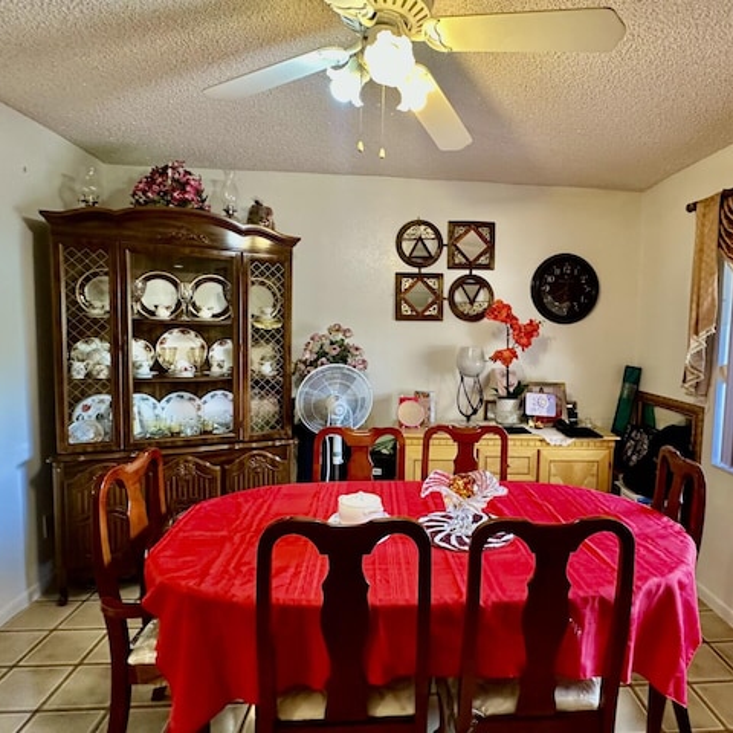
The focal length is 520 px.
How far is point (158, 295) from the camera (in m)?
2.771
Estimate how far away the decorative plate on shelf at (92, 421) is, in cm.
265.6
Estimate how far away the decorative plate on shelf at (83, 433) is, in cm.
261.5
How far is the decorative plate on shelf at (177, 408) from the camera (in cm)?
287.1
